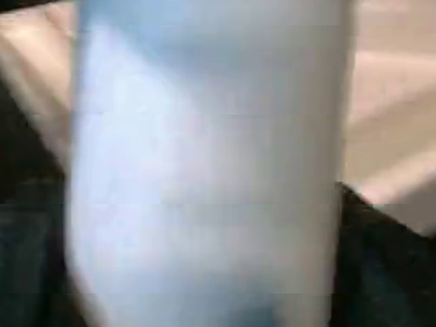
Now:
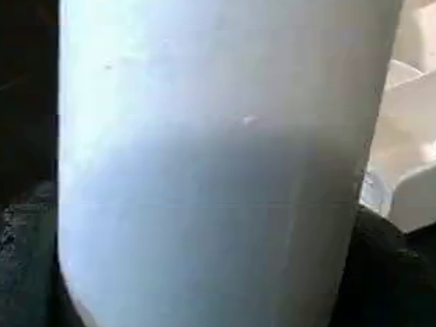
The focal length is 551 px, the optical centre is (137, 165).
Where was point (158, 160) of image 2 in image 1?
moved
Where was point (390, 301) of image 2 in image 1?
on the gripper
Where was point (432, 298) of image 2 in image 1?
on the gripper
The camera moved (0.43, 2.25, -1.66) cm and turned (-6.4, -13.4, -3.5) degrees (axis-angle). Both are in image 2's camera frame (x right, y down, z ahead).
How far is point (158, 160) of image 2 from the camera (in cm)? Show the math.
In image 1: it moved, so can't triangulate
Depth by eye ≈ 6.0 cm
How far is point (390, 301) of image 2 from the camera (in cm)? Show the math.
In image 1: it moves with the camera, so can't triangulate
Depth by eye ≈ 7.0 cm
